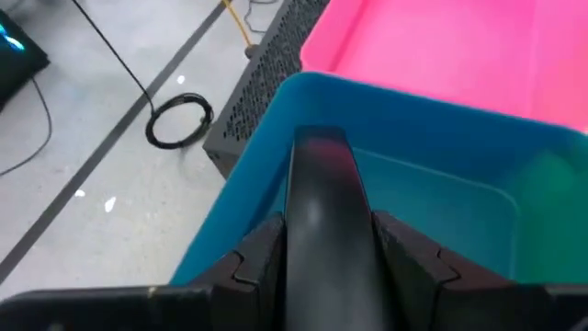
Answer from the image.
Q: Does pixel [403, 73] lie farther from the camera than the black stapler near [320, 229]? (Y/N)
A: Y.
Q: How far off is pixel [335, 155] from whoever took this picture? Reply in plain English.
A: It's 12.8cm away.
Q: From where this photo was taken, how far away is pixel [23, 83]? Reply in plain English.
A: Its depth is about 168.9cm.
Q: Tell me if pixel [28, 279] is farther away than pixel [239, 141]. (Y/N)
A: Y.
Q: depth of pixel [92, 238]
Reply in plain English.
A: The depth is 115.9cm.
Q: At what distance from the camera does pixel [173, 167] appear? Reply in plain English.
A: It's 127.7cm away.
